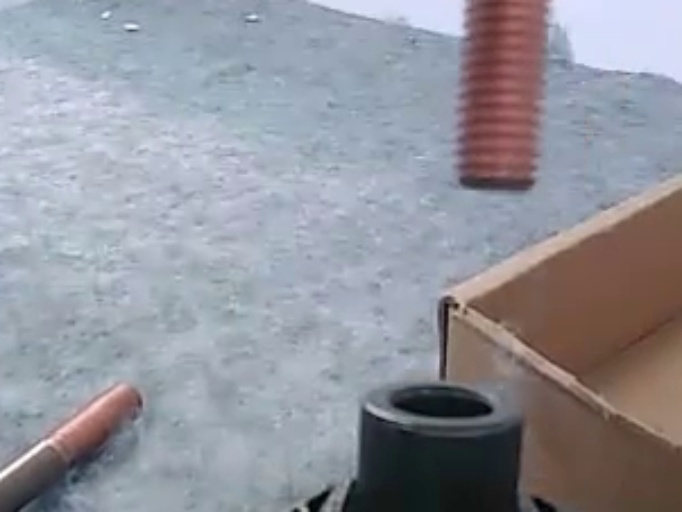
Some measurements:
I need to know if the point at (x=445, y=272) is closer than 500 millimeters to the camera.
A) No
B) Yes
B) Yes
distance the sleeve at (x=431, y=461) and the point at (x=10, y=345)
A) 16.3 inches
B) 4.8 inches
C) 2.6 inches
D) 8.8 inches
D) 8.8 inches
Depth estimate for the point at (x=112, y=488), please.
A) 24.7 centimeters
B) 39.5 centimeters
A) 24.7 centimeters
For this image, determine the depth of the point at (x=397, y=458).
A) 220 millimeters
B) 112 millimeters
B) 112 millimeters
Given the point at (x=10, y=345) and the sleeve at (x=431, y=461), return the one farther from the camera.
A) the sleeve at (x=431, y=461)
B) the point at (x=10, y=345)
B) the point at (x=10, y=345)
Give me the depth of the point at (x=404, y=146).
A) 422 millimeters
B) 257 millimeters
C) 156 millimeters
A) 422 millimeters
